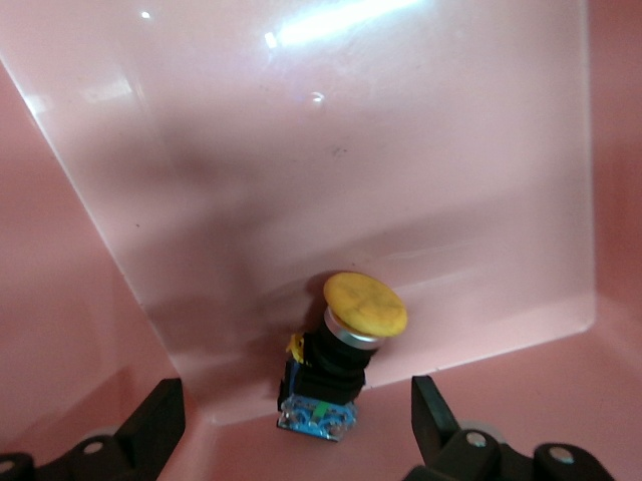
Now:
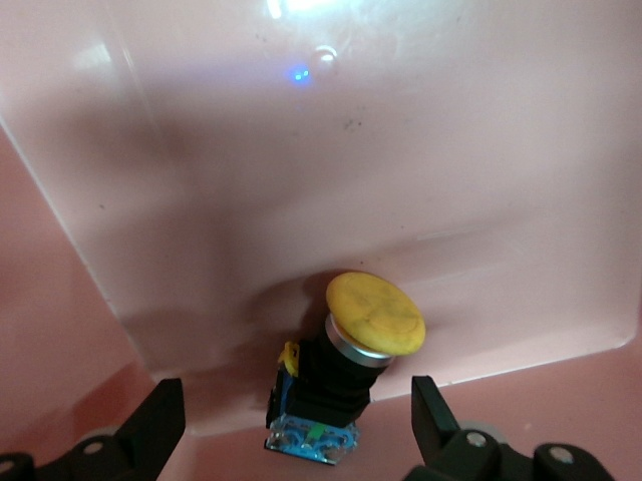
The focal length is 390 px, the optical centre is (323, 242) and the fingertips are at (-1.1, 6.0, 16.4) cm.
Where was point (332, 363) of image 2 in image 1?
[331, 349]
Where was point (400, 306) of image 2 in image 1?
[386, 298]
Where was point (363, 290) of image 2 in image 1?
[354, 285]
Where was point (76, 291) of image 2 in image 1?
[116, 296]
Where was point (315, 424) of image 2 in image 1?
[319, 403]
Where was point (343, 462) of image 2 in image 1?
[345, 438]
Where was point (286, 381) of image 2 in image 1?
[293, 368]
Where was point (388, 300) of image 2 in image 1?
[375, 293]
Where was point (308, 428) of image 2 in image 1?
[313, 407]
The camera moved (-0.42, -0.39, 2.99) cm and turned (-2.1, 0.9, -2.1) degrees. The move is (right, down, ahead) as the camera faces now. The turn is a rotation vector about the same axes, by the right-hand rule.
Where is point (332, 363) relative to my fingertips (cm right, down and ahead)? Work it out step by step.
Match in image 1: (331, 349)
Lens distortion: small
With the camera's turn undone = (331, 349) rotated by (2.1, -0.9, 2.1) degrees = (321, 334)
Shift in y = 334 - 363 = -29 px
Pixels from centre = 334 - 242 = 92 px
Depth = (focal length * move down - pixels from centre * move ahead) / shift = (390 * (-0.39) - 92 * 2.99) / (-29) = (-152.1 - 275.08) / (-29) = -427.18 / (-29) = 14.7 cm
Right of the camera = (x - centre x) * depth / focal length = (332 - 323) * 14.7 / 390 = 0.3 cm
Down from the camera = (y - centre y) * depth / focal length = (363 - 242) * 14.7 / 390 = 4.6 cm
Offset = (right, down, depth) - fingertips = (0.3, 4.6, 14.7) - (-1.1, 6.0, 16.4) = (1.4, -1.4, -1.7) cm
Would closing now pinch that exact spot? maybe
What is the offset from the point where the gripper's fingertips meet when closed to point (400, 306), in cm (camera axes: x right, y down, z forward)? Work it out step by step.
Match in image 1: (386, 298)
Lens distortion: small
With the camera's turn undone = (386, 298) rotated by (2.1, -0.9, 2.1) degrees = (378, 286)
Shift in x = 378 - 400 = -22 px
Pixels from centre = 378 - 323 = 55 px
Depth = (focal length * move right - pixels from centre * move ahead) / shift = (390 * (-0.42) - 55 * 2.99) / (-22) = (-163.8 - 164.45) / (-22) = -328.25 / (-22) = 14.9 cm
Right of the camera = (x - centre x) * depth / focal length = (400 - 323) * 14.9 / 390 = 2.9 cm
Down from the camera = (y - centre y) * depth / focal length = (306 - 242) * 14.9 / 390 = 2.4 cm
Offset = (right, down, depth) - fingertips = (2.9, 2.4, 14.9) - (-1.1, 6.0, 16.4) = (4.0, -3.6, -1.5) cm
Would closing now pinch that exact spot? no
